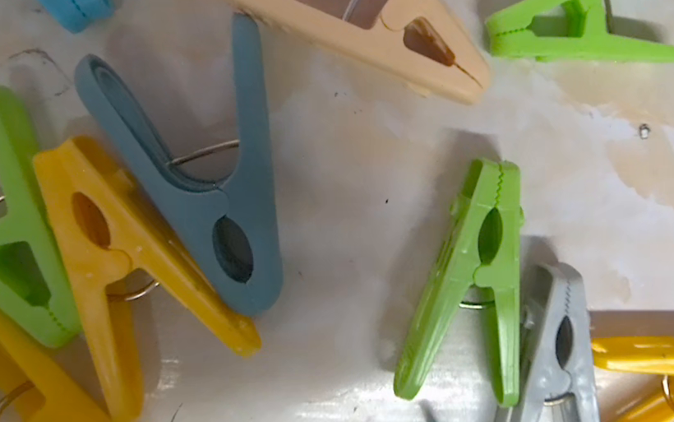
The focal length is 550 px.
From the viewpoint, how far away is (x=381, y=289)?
0.441 feet

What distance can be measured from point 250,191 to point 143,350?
0.148 feet

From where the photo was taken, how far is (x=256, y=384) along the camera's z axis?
13.6cm

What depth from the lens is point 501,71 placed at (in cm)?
12.7

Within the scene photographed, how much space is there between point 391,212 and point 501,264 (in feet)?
0.092

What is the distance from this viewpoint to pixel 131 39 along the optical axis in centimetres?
12.2

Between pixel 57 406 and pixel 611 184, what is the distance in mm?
133

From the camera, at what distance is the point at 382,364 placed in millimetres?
137

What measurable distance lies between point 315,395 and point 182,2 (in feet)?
0.292

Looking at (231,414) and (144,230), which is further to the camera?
(231,414)

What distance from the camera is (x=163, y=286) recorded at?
13.2 cm

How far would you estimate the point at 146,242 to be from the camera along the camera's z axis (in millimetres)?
117

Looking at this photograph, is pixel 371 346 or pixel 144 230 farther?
pixel 371 346

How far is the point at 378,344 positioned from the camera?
0.448ft

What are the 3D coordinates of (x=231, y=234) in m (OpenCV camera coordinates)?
(-0.021, 0.004, 0.122)

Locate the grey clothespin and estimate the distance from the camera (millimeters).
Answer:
[544,374], 128 millimeters

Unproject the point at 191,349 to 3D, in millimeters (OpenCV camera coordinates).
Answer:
(-32, 29, 134)
